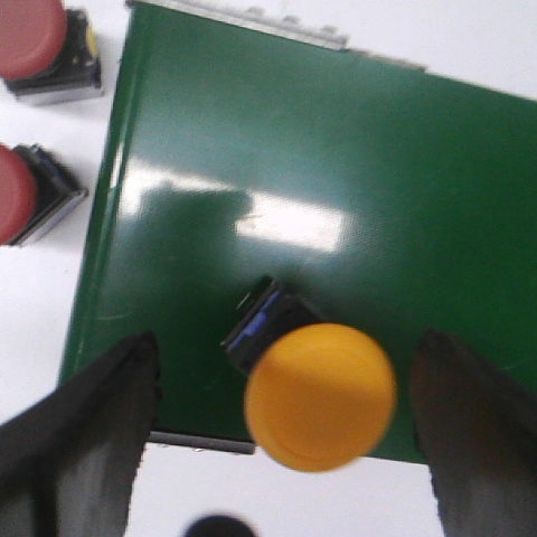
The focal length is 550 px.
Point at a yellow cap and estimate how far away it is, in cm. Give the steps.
Position in the image: (320, 399)
Endpoints: (245, 397), (395, 397)
Span in pixels = 395 − 245 = 150 px
Physical span ≈ 4.2 cm
Depth = focal length × physical span / span in pixels = 550 × 4.2 / 150 = 15.4 cm
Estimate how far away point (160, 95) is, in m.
0.20
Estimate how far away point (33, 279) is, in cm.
26.0
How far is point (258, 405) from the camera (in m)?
0.15
